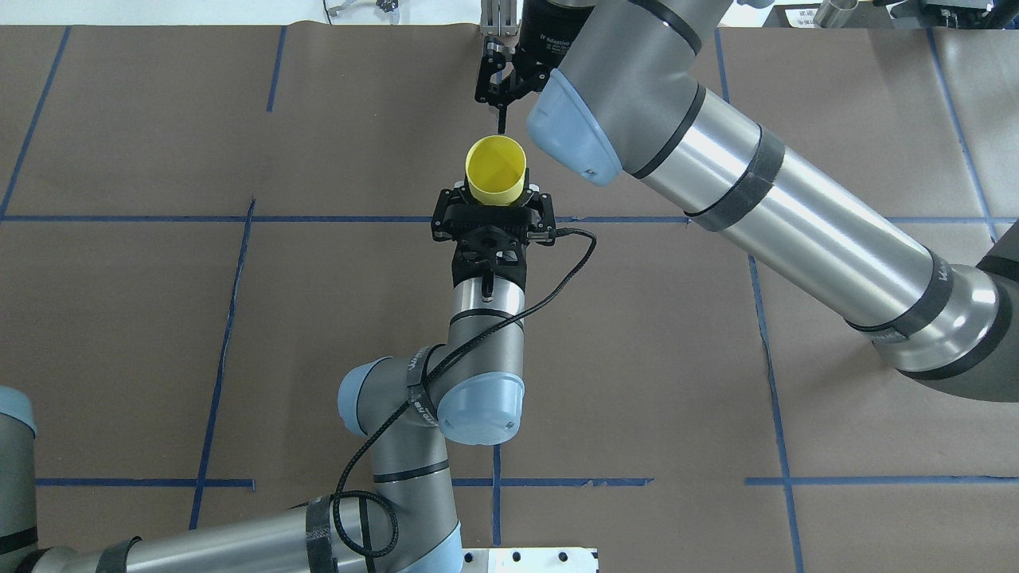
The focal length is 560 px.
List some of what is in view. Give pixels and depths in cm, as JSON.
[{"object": "left black braided cable", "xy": [348, 458], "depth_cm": 76.4}, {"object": "aluminium frame post", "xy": [498, 17], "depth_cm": 99.2}]
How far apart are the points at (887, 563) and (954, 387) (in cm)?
44.5
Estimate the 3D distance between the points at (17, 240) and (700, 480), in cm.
109.2
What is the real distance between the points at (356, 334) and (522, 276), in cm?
36.6
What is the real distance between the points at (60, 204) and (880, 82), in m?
1.407
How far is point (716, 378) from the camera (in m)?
0.813
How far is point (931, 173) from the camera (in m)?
0.933
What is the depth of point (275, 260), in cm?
86.6
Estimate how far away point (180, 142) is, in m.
0.942
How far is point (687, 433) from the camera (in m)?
0.786
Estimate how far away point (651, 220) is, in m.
0.899
